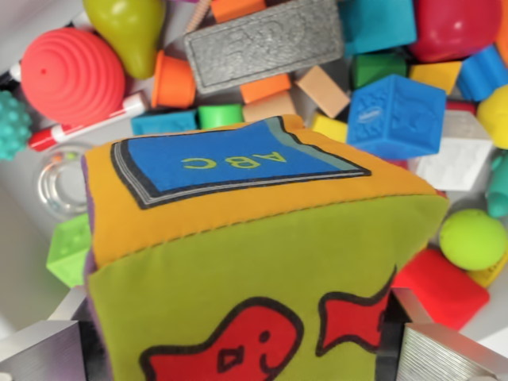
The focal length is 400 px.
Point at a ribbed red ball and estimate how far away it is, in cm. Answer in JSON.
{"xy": [73, 75], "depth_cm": 31.9}
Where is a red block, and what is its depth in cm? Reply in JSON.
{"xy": [440, 290], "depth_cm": 37.9}
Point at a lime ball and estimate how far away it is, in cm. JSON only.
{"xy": [473, 238], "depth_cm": 38.6}
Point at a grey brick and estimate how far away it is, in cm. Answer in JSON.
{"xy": [266, 44], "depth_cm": 32.5}
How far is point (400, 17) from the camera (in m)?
0.33
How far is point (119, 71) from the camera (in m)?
0.35
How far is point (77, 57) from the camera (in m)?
0.32
